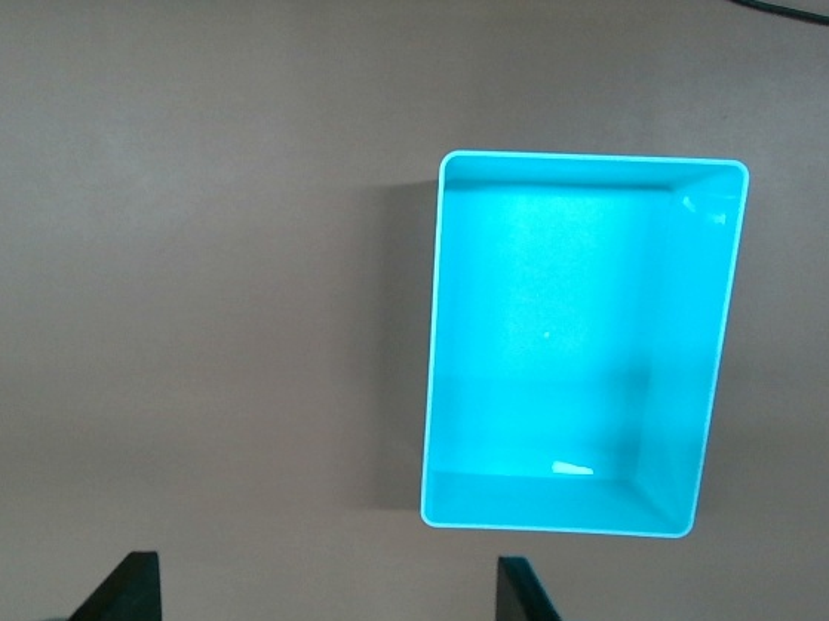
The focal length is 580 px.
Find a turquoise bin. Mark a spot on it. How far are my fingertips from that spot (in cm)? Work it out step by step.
Where the fingertips would meet: pixel (333, 566), depth ≈ 16.4 cm
Turquoise bin: pixel (583, 267), depth ≈ 55.8 cm
Ahead = object depth − fingertip depth = 55.8 − 16.4 = 39.4 cm
Right of the fingertips ≈ 21.8 cm
Down from the fingertips ≈ -14.8 cm
Distance = √(ahead² + right² + down²) = √(39.4² + 21.8² + (-14.8)²) = 47.4 cm
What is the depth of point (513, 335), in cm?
57.5
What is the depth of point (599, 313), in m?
0.57
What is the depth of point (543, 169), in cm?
48.2
